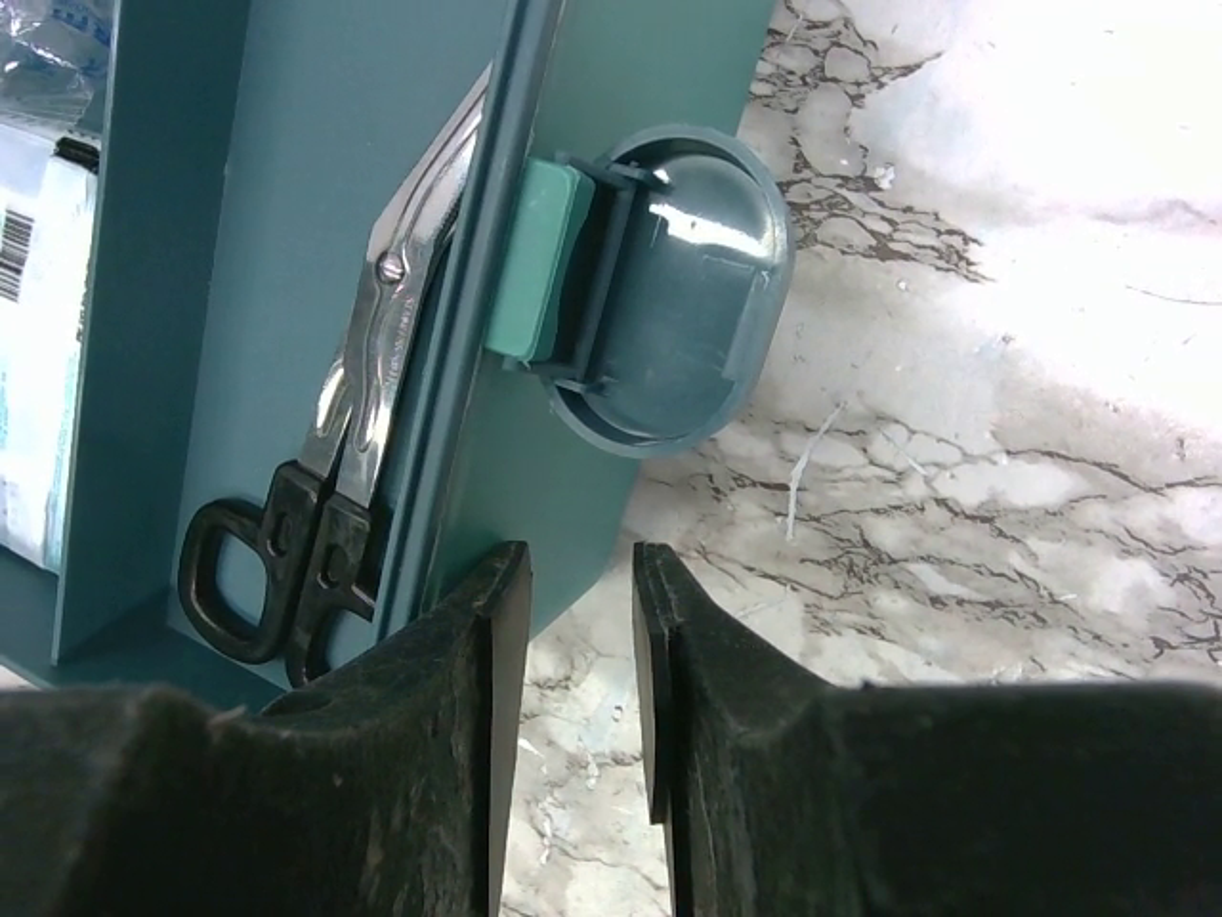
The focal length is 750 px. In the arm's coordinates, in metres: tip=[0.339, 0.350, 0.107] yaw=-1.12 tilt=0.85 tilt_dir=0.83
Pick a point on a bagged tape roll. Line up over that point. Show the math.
Bagged tape roll: pixel (48, 191)
Where the gripper would land: (695, 493)
Offset right in the picture ≈ -0.111 m
Offset up in the picture ≈ 0.074 m
Picture right, in the arm's axes = (cos(yaw), sin(yaw)) = (cos(-1.12), sin(-1.12)) = (0.436, -0.900)
Picture up, in the arm's axes = (-sin(yaw), cos(yaw)) = (0.900, 0.436)
Move = offset right × picture right + offset up × picture up = -0.111 × (0.436, -0.900) + 0.074 × (0.900, 0.436) = (0.018, 0.132) m
New position = tip + move = (0.339, 0.350) + (0.018, 0.132) = (0.357, 0.482) m
Length of the move = √(0.018² + 0.132²) = 0.133 m
Lined up before the move (within 0.02 m)? 0.133 ≥ 0.02, so no
